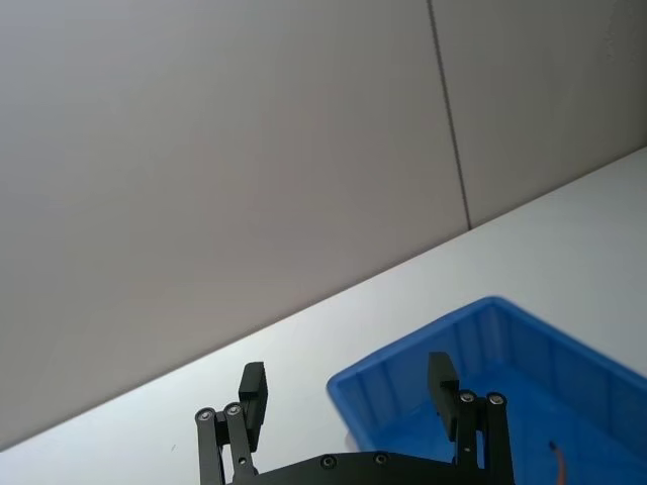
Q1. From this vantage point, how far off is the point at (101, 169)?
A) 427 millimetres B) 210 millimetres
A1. A)

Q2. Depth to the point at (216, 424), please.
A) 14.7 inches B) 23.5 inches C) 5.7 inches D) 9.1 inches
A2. C)

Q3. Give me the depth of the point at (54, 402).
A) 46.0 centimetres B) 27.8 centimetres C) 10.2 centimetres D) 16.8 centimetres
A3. A)

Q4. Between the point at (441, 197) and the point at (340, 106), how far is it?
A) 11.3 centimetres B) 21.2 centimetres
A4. B)

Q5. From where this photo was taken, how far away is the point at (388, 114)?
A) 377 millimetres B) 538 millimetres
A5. B)

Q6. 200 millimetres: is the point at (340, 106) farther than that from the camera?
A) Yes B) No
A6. A)

